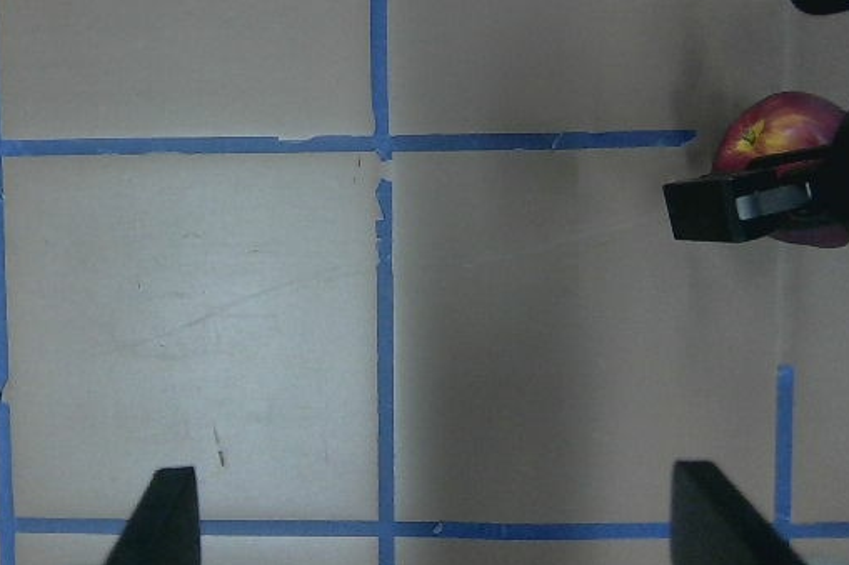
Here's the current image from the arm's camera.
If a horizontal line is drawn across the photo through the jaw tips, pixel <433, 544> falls below it.
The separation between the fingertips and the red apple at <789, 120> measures 33.0 cm.
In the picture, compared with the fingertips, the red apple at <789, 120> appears higher.
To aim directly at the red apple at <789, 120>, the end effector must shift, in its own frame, up.
